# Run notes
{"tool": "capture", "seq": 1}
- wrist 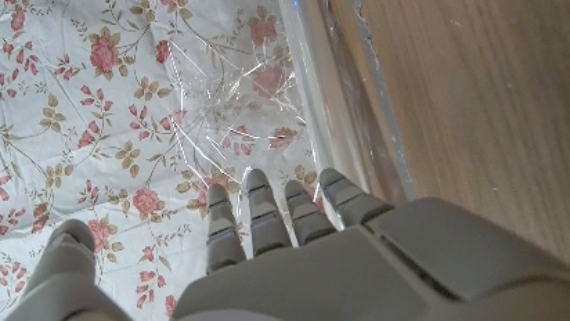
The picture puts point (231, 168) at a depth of 54.7 cm.
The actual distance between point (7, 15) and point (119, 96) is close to 28.5 cm.
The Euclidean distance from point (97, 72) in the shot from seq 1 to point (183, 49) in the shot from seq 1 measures 17.7 cm.
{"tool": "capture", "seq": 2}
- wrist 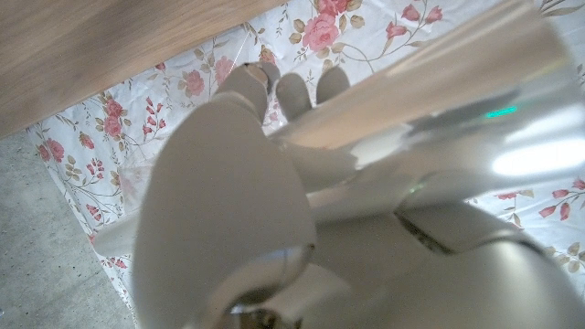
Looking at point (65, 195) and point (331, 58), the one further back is point (65, 195).
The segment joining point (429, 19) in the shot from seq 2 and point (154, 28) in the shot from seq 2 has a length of 42.0 cm.
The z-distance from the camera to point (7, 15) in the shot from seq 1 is 53.8 cm.
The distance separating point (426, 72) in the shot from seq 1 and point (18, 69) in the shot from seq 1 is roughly 71.5 cm.
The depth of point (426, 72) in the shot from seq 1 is 22.0 cm.
